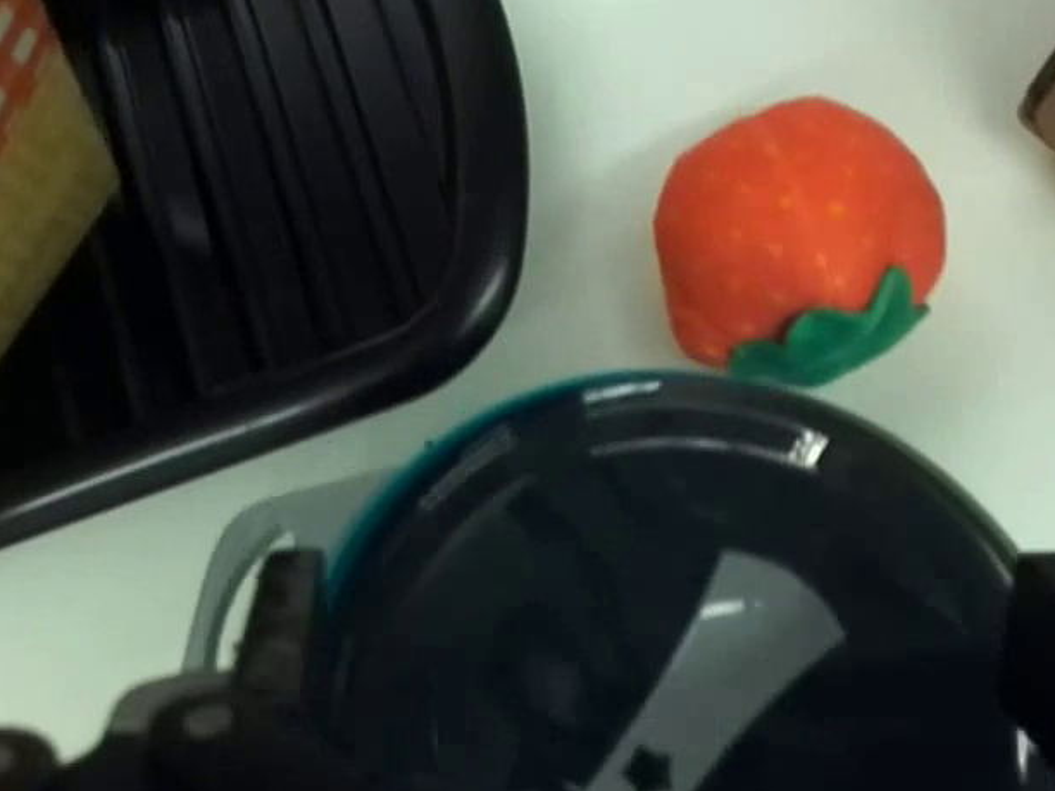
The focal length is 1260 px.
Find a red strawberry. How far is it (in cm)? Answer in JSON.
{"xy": [799, 223], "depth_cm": 23.0}
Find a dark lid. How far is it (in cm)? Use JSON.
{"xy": [609, 590], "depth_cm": 17.9}
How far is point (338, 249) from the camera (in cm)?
29.5
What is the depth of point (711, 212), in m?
0.24
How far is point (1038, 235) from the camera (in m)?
0.27
